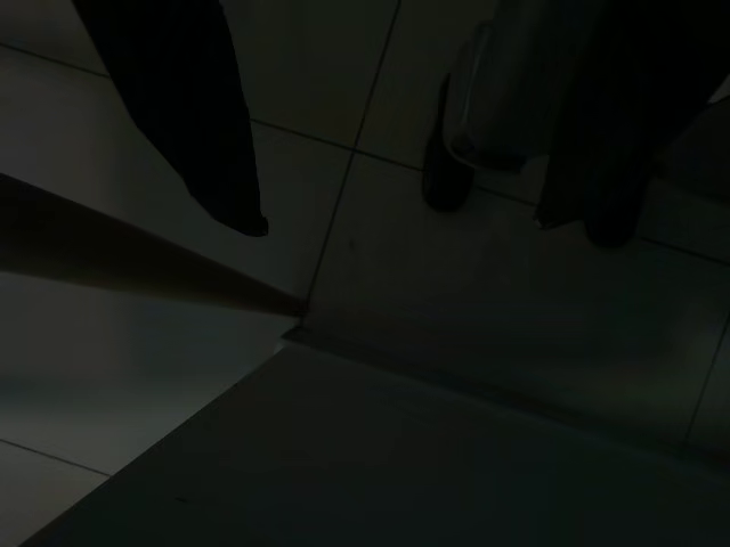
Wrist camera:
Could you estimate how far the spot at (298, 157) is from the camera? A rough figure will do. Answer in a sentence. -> The depth of the spot at (298, 157) is 65 cm.
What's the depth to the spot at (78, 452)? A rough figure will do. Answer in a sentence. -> The camera sees the spot at (78, 452) at a depth of 74 cm.
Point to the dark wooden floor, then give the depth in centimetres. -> I don't see any dark wooden floor in this image.
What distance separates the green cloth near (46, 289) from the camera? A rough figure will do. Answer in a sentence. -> I can't spot any green cloth.
